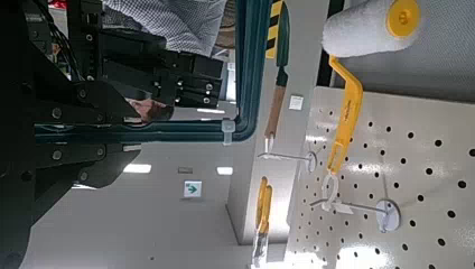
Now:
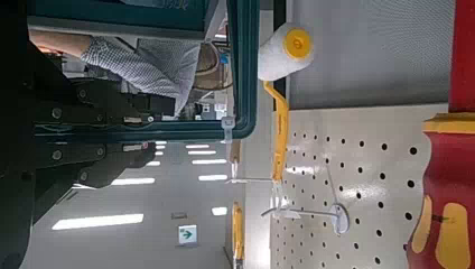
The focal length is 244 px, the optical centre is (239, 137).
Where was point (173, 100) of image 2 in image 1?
[220, 63]
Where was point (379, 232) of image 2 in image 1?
[441, 241]
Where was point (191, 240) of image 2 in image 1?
[195, 195]
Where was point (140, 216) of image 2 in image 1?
[147, 167]
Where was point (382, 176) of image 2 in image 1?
[461, 184]
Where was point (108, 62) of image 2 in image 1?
[130, 8]
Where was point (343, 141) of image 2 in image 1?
[410, 136]
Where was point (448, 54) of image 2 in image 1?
out of view
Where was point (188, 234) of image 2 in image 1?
[193, 189]
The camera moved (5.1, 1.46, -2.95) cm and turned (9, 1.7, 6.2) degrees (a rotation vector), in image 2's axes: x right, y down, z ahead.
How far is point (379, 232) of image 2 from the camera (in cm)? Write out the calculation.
Same point in image 1: (441, 241)
Lens distortion: small
With the camera's turn undone = (441, 241) rotated by (-9, -1.7, -6.2) degrees = (456, 262)
Shift in x = 456 - 379 = 77 px
Pixels from centre = 456 - 239 = 217 px
Depth = (focal length · move right - pixels from centre · move ahead) / shift = (244 · 5.1 - 217 · (-2.95)) / 77 = (1244.4 - (-640.15)) / 77 = 1884.55 / 77 = 24.5 cm
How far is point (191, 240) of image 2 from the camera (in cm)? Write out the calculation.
Same point in image 1: (195, 195)
Lens distortion: small
With the camera's turn undone = (195, 195) rotated by (-9, -1.7, -6.2) degrees = (194, 243)
Shift in x = 194 - 191 = 3 px, too small to triangulate
Estimated depth ≈ 309.2 cm
